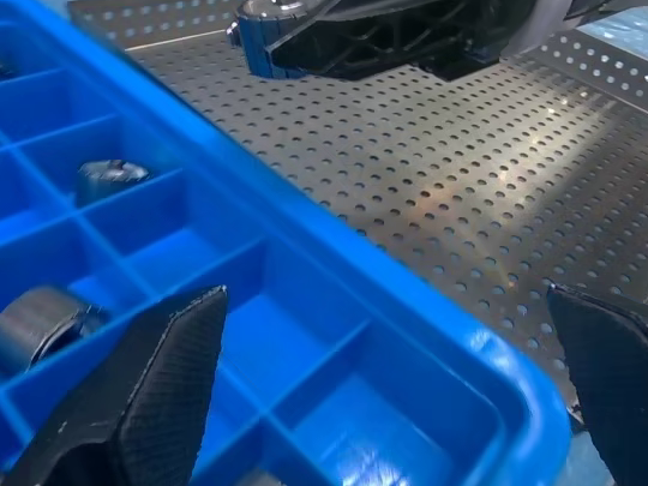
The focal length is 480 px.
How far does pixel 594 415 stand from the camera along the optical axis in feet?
0.269

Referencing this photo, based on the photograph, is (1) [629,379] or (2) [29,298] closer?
(1) [629,379]

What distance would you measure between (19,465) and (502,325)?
8.46 inches

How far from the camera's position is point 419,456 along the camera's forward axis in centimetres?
16.7

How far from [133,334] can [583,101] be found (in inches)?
18.92

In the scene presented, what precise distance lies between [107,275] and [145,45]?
0.938 ft

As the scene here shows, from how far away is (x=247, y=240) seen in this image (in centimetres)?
20.3

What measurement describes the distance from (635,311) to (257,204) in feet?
0.460

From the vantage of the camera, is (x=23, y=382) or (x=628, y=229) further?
(x=628, y=229)

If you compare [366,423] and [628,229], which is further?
[628,229]

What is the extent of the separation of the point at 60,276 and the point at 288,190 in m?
0.102

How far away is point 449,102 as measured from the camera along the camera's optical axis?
39.6 centimetres

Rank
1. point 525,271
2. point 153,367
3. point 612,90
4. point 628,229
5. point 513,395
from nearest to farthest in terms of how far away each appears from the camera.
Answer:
point 153,367
point 513,395
point 525,271
point 628,229
point 612,90

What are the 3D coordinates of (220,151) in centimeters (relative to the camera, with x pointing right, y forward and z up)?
(-4.4, 20.2, 3.8)

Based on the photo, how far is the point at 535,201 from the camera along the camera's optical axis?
313 millimetres

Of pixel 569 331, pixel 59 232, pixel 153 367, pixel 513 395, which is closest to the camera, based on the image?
pixel 153 367

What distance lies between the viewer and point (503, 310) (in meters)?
0.238

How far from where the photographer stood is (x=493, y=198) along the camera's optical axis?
30.7cm

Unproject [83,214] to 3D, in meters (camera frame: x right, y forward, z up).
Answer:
(-0.097, 0.192, 0.012)

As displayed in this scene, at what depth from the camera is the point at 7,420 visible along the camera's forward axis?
0.140 m

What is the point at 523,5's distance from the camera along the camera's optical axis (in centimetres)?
15.5

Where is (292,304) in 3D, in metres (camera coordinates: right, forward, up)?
(-0.013, 0.196, -0.026)

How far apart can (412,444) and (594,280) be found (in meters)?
0.165
